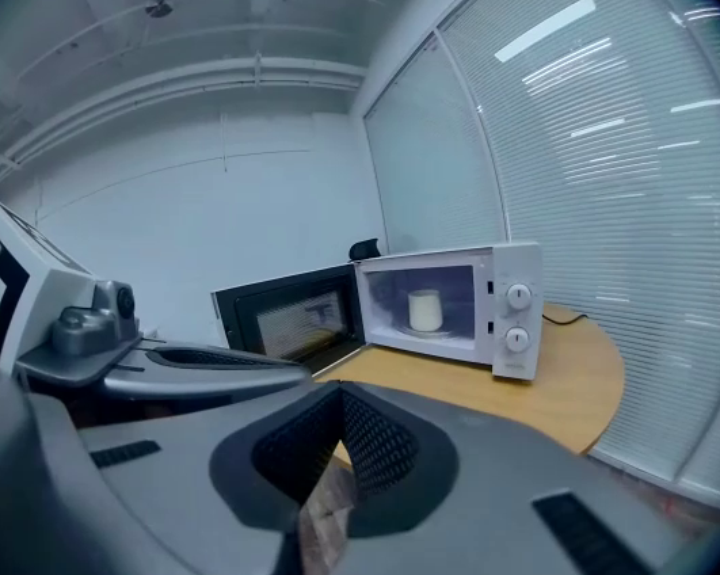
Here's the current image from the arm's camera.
In camera coordinates, the point at [440, 258] has a depth of 0.4m.
Seen from the camera, the point at [477, 338] lies at a depth of 0.4m.
The straight-line distance between the point at [336, 221] and the point at [293, 149] is 0.9m.
Measured from the camera, the closer of the point at [364, 139] and the point at [319, 331] is the point at [319, 331].
Compared with the point at [243, 258], the point at [336, 221] is farther from the lens by 0.3m.
The distance between the lens and the point at [293, 149] is 1.8m.
